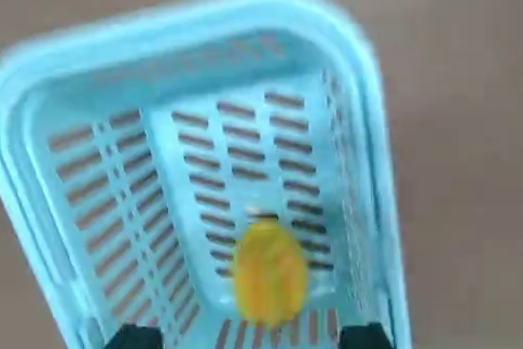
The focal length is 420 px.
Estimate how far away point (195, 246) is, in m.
0.450
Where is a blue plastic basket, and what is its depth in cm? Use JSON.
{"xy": [9, 185], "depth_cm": 25.1}
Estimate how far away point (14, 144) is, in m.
0.248
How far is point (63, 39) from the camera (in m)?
0.221
